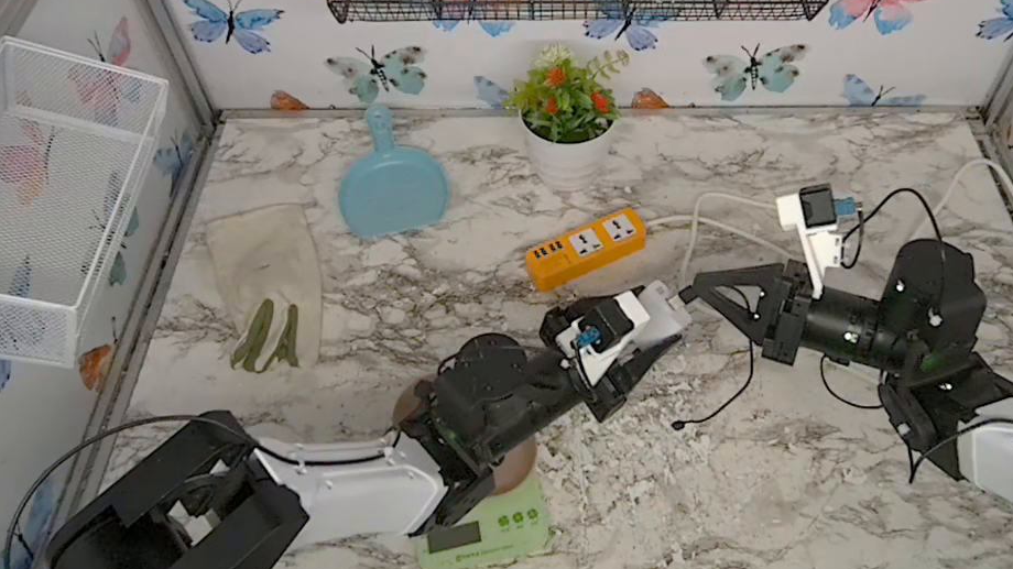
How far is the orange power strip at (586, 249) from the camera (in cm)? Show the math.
Edges: (526, 274), (646, 224)
True size ≈ 16.8 cm
Size in the image = √((646 − 526)² + (274 − 224)²) = 130 px
Focal length ≈ 830 px
Depth = focal length × true size / size in the image = 830 × 16.8 / 130 = 107.3 cm
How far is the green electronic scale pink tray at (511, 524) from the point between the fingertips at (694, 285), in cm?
31.6
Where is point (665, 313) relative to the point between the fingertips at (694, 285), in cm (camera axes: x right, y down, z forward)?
-2.6, 2.5, 0.0
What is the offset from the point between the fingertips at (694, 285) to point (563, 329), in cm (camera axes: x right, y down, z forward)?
-11.9, 3.6, -2.4
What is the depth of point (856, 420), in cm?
93.3
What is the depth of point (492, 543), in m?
0.831
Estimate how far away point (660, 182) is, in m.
1.155
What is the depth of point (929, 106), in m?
1.265
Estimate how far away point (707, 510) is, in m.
0.869
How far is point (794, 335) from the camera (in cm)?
68.2
